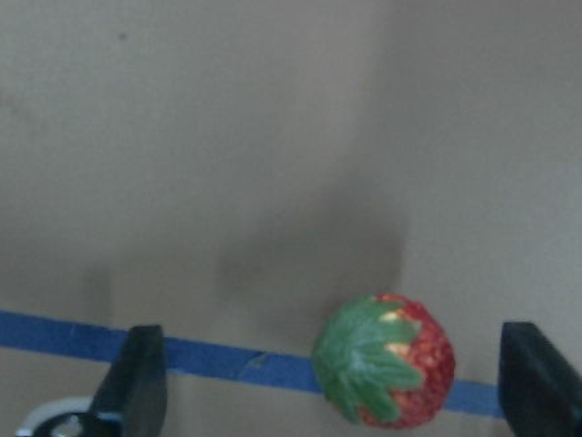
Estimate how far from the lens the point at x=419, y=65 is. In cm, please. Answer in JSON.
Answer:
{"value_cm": 14.5}
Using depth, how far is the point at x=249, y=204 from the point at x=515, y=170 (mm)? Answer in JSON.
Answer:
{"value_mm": 66}
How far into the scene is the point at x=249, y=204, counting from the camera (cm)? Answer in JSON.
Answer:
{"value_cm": 15.1}
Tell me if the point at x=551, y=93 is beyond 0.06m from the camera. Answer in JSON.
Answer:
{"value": true}
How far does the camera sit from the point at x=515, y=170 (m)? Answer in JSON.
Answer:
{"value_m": 0.157}
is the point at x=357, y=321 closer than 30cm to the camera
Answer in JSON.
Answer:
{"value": true}
